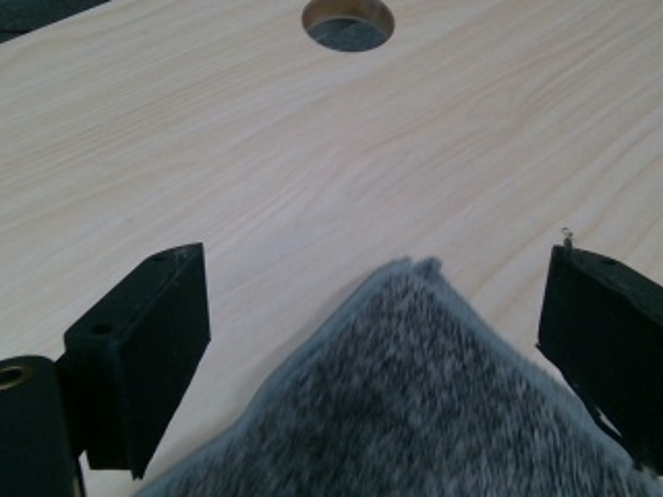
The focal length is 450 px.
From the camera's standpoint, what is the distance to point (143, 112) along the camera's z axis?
0.20 m

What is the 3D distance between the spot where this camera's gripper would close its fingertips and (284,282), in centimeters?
6.6

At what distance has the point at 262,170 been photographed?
194 mm

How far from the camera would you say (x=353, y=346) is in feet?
0.53

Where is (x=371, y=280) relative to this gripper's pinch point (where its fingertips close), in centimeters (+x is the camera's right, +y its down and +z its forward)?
(0.4, 0.6, 6.1)

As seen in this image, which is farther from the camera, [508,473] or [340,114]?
[340,114]

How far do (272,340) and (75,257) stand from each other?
0.08 meters

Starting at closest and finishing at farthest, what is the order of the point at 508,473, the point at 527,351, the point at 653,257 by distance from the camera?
the point at 508,473 < the point at 527,351 < the point at 653,257

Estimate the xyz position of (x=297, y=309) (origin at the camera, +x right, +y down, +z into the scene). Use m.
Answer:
(-0.013, 0.023, 0.167)

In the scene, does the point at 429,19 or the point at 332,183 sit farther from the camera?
the point at 429,19

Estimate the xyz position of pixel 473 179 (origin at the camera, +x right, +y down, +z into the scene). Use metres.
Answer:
(0.063, -0.031, 0.198)

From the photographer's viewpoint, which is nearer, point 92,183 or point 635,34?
point 92,183

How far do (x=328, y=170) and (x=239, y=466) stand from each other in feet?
0.39

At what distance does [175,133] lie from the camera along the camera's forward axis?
0.659ft

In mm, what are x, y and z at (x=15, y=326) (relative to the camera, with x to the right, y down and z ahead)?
(-113, 28, 159)

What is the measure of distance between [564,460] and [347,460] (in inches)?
2.82

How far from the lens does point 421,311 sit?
6.64 inches

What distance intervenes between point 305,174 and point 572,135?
0.13 m

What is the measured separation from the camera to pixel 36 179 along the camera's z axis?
187 millimetres

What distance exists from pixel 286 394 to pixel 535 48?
0.714ft

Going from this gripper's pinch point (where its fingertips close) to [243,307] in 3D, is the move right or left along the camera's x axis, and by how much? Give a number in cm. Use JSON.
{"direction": "left", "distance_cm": 4.4}

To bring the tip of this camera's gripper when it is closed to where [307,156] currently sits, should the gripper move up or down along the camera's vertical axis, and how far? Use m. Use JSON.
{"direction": "up", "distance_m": 0.047}

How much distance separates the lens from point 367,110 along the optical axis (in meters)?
0.21

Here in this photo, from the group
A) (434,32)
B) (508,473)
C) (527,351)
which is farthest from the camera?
(434,32)

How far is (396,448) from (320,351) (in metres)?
0.04

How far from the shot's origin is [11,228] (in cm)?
17.6

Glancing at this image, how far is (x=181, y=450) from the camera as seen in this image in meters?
0.14
